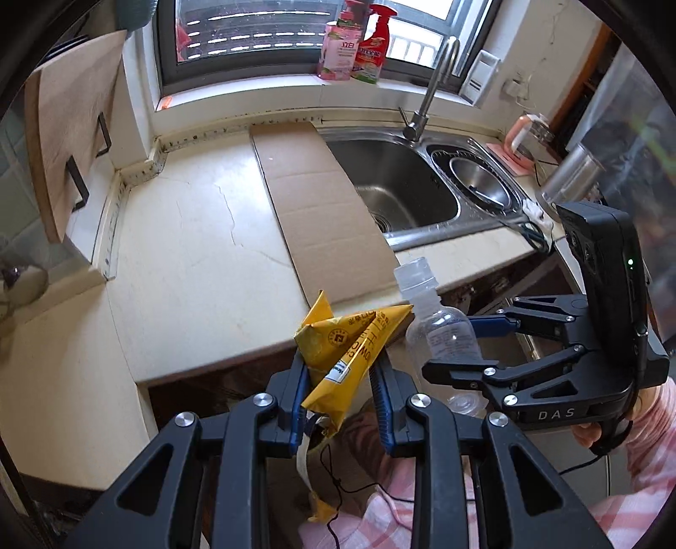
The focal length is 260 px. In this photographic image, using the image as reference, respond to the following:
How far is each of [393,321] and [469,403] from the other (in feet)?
0.333

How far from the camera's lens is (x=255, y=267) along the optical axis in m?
0.376

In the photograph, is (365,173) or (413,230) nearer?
(413,230)

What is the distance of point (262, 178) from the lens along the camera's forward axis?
1.539ft

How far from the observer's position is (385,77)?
652 millimetres

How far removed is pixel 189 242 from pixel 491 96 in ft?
3.673

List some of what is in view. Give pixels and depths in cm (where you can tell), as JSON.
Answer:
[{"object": "crumpled yellow wrapper", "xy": [342, 351]}, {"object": "counter", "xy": [190, 254], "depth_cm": 36.8}]

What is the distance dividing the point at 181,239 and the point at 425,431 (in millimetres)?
438

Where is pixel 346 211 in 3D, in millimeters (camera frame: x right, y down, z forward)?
(18, -133, 448)

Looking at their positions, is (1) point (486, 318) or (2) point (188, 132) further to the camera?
(2) point (188, 132)

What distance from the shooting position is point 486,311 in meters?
0.989

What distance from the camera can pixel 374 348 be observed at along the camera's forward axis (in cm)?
9.8

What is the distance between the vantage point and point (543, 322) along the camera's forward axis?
14.8 centimetres

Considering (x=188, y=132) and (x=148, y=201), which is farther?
(x=188, y=132)

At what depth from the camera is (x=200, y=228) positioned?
15.51 inches

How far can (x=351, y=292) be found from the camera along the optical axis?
0.374m

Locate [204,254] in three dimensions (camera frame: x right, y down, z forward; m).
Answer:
(-0.207, -0.050, 0.371)
